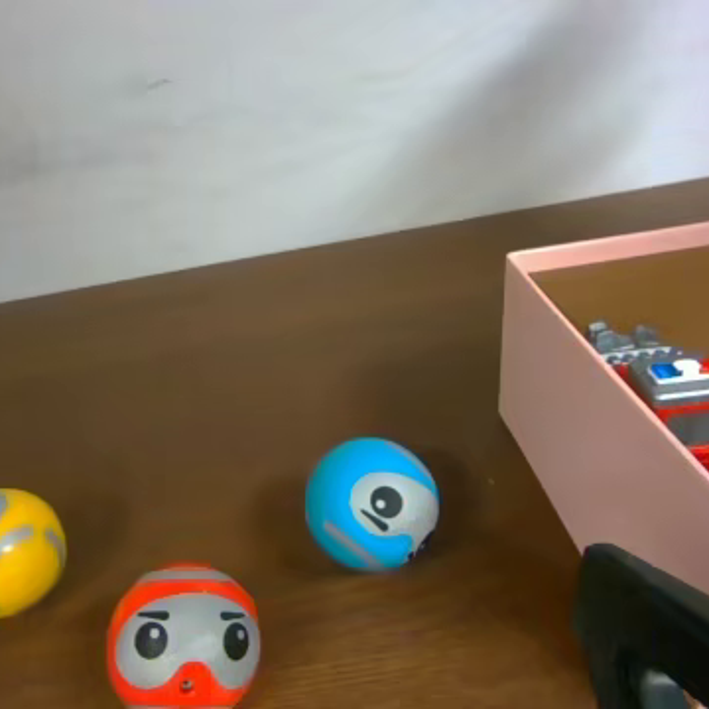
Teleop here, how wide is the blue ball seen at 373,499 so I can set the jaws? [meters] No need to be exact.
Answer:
Maybe 0.05 m.
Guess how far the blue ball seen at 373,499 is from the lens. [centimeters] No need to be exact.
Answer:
About 26 cm.
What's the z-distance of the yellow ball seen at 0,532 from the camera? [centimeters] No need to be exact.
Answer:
28 cm.
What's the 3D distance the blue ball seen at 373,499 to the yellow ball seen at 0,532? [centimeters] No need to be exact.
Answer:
Looks like 16 cm.
